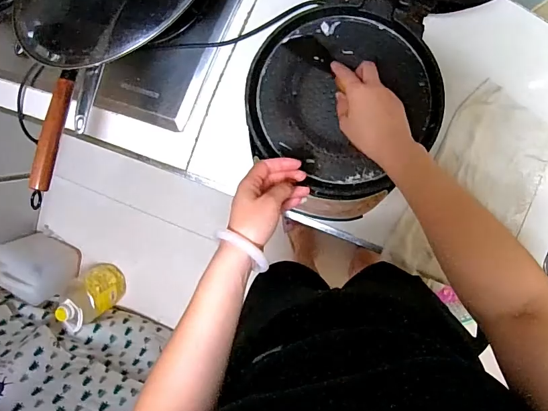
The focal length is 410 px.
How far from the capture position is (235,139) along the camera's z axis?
63.3cm

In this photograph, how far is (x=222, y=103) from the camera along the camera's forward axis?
0.63 m

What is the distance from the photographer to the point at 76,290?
1.15m

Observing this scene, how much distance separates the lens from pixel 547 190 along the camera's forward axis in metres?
0.58

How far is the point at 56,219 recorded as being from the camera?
1365mm

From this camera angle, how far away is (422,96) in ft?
1.81

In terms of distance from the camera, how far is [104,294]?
1243mm

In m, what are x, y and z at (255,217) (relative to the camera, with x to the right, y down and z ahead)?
(-0.019, 0.012, 0.439)

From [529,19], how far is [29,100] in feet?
2.94

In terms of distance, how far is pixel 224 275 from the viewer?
1.330 feet

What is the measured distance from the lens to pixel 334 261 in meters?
1.25

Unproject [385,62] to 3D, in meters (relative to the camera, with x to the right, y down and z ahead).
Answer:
(0.155, -0.211, 0.558)

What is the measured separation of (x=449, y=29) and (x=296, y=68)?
0.29 metres

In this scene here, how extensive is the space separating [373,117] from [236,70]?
28.5 cm

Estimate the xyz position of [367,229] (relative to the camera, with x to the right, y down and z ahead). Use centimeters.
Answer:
(14.4, 3.6, 62.4)

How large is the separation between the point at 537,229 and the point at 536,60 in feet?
0.97

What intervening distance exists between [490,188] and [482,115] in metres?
0.12
